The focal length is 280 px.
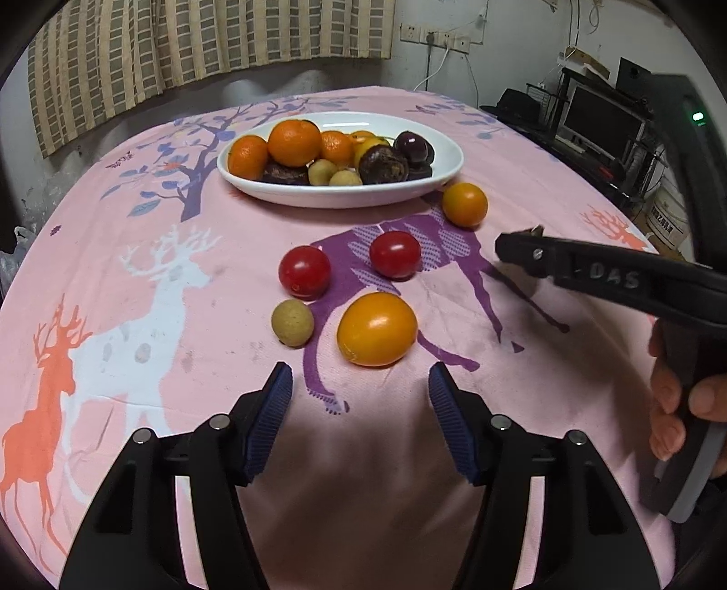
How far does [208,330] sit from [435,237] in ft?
0.56

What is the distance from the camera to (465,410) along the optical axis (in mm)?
78

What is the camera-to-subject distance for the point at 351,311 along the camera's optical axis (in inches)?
5.09

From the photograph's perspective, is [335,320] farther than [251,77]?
No

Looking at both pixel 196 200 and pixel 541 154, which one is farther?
pixel 541 154

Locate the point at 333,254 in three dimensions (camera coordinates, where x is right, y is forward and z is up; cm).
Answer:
(-1.8, 18.5, 2.9)

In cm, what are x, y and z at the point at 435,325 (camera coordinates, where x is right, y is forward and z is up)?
(4.3, 15.6, -1.5)

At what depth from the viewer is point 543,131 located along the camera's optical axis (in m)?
0.82

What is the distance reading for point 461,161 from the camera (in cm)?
22.7

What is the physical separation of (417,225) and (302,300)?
0.362ft

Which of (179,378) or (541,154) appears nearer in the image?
(179,378)

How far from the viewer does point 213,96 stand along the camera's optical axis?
0.71m

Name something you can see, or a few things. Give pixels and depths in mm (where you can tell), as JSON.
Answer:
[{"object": "small tan fruit", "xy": [291, 322], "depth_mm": 135}, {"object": "orange fruit", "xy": [376, 328], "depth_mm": 123}, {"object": "white oval plate", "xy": [445, 167]}]

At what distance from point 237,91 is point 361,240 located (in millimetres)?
989

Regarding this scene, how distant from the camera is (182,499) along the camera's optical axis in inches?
3.36

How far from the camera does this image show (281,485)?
0.322ft

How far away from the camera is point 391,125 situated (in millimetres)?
326

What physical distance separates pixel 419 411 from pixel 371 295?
0.06 metres
